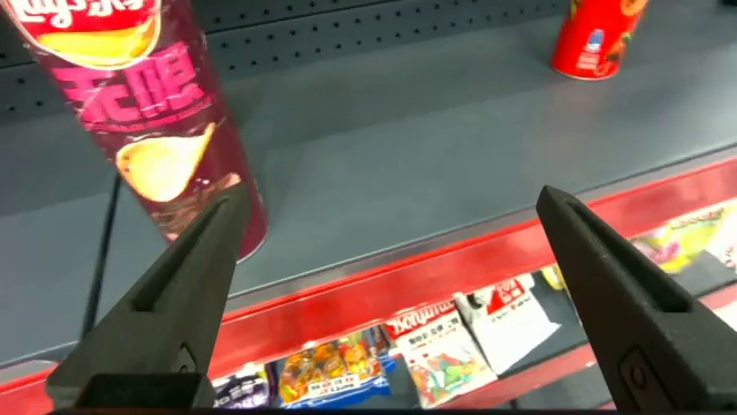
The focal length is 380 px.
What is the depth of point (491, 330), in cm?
61.5
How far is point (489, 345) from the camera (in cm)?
60.9
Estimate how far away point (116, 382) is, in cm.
6.1
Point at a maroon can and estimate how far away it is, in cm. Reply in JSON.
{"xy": [161, 127], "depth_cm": 17.2}
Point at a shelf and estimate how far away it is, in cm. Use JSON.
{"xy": [439, 138], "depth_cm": 33.0}
